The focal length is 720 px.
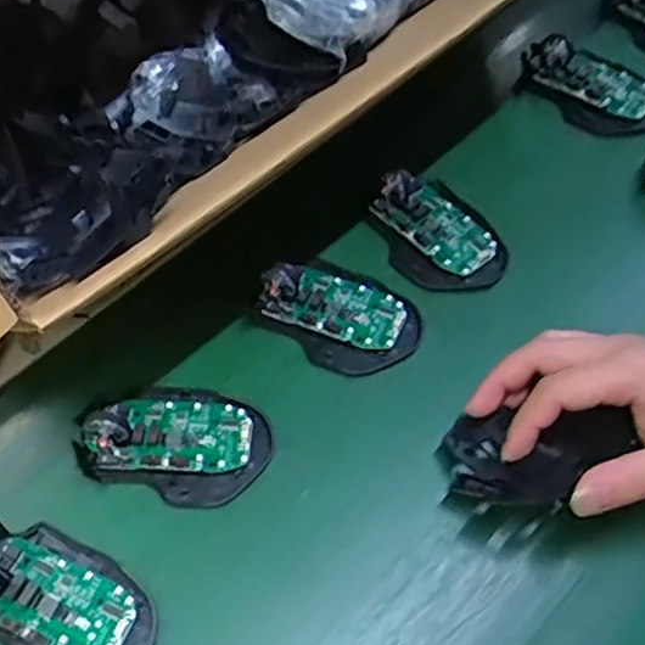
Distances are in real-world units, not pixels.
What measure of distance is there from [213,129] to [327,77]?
8.6cm

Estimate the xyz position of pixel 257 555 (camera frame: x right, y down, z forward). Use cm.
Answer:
(-3.6, 13.0, 39.1)

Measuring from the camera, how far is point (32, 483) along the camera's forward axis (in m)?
0.41

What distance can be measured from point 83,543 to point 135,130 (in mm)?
248

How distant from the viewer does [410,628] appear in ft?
1.21

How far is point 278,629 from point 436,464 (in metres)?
0.14

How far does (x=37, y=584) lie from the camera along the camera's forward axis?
368 millimetres

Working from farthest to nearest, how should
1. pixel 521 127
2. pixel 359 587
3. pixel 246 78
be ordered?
1. pixel 521 127
2. pixel 246 78
3. pixel 359 587

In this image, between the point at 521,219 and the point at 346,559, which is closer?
the point at 346,559

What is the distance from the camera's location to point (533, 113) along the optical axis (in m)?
0.60

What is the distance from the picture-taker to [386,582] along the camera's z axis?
1.262 ft

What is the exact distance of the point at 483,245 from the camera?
1.666 ft

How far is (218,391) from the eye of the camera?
0.45 meters

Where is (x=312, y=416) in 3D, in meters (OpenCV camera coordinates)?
(-0.007, 0.058, 0.439)

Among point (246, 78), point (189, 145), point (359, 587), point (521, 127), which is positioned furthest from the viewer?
point (521, 127)

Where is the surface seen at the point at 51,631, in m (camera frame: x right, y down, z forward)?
(-0.141, 0.161, 0.354)

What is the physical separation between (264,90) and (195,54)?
0.185ft

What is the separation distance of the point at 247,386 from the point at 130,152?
0.509 feet

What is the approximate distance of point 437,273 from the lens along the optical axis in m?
0.50

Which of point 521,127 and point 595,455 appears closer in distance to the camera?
point 595,455

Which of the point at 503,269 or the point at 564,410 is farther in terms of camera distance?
the point at 503,269

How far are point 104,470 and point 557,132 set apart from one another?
42.2 centimetres

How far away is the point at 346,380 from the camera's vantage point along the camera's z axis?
1.504 feet
